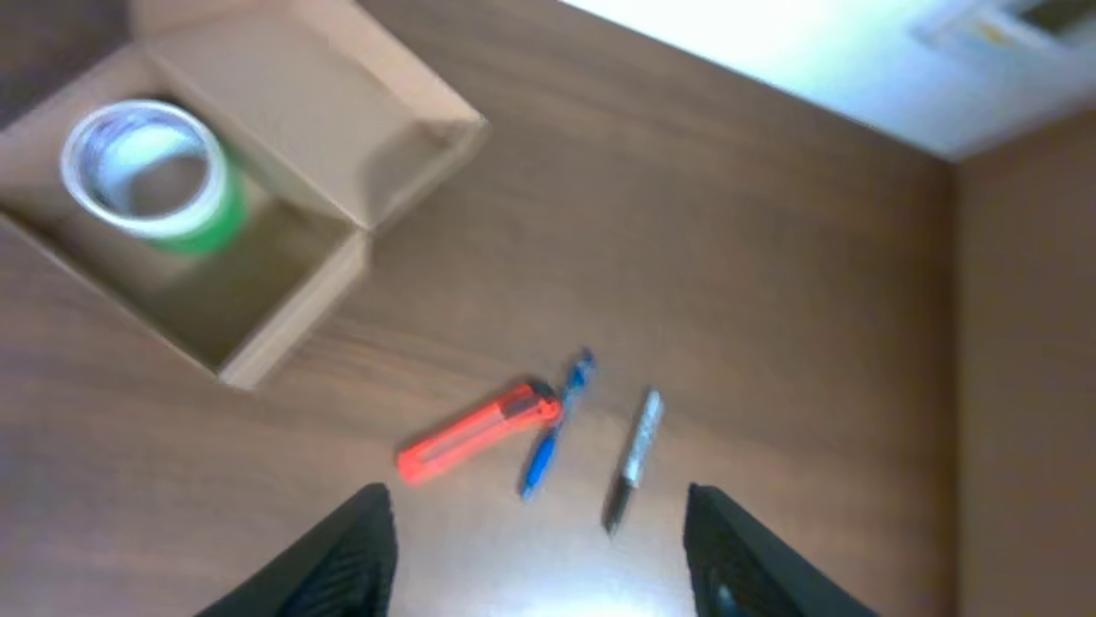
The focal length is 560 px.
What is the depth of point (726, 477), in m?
0.548
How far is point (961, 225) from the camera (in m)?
0.716
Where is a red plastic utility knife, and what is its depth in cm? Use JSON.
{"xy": [526, 408], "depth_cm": 49.5}
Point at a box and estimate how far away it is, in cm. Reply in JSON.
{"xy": [345, 127], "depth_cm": 41.3}
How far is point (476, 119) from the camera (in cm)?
45.2
